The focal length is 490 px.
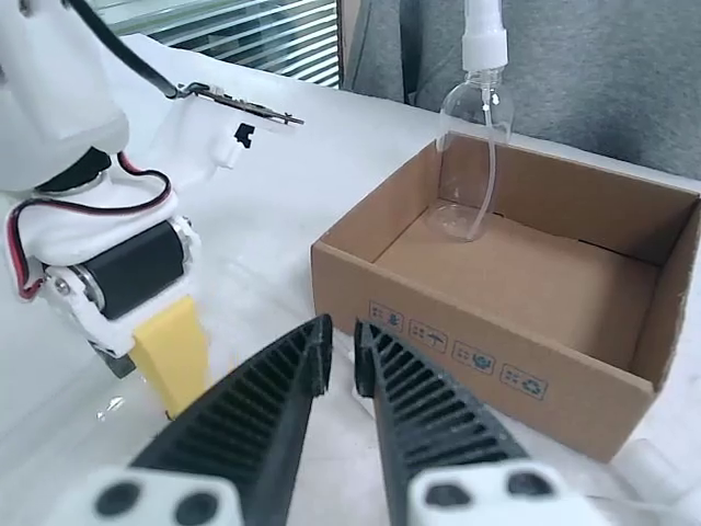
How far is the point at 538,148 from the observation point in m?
0.422

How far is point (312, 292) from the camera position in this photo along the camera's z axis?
0.260 m

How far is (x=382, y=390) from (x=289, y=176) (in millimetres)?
301

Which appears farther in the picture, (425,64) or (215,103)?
(425,64)

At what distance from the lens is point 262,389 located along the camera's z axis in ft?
0.340

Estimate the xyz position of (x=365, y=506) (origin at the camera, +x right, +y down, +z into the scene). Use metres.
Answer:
(0.002, 0.095, 0.193)

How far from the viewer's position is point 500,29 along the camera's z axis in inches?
9.63

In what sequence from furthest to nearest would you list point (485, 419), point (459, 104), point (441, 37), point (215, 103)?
point (441, 37)
point (459, 104)
point (215, 103)
point (485, 419)

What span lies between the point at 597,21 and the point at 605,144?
94 mm

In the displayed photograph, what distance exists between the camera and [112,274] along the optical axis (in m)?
0.153

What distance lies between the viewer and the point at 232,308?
0.275m

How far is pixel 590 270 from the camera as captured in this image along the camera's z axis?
0.989ft

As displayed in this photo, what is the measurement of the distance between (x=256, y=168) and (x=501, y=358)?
261 mm

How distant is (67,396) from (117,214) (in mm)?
123

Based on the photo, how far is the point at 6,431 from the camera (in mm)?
214

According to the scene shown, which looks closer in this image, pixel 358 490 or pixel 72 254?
pixel 72 254

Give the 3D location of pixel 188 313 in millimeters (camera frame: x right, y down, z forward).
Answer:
(-62, 18, 177)

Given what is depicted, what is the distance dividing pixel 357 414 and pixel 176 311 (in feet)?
0.315

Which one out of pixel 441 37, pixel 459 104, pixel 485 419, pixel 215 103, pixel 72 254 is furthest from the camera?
pixel 441 37

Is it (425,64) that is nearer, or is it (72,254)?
(72,254)

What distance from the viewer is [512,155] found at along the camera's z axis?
30.8cm

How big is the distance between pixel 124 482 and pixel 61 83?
0.350 feet

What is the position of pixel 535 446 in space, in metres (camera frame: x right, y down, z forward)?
(0.076, 0.080, 0.216)
